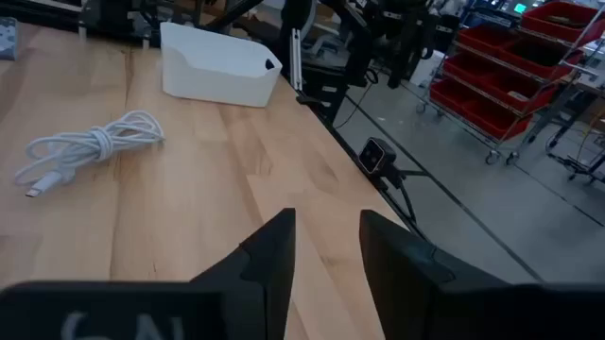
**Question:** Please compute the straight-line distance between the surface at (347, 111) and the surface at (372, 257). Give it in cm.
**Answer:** 325.3

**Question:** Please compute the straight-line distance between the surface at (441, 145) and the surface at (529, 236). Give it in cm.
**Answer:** 127.6

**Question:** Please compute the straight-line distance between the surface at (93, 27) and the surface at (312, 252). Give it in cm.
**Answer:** 60.0

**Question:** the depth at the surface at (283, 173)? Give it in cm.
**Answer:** 41.9

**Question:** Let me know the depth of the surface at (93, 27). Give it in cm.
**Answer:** 57.3

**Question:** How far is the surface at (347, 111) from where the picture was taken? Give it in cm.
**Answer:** 324.5

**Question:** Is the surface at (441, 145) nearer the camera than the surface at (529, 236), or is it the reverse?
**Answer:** surface at (529, 236)

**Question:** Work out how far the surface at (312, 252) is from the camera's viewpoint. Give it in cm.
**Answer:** 31.9

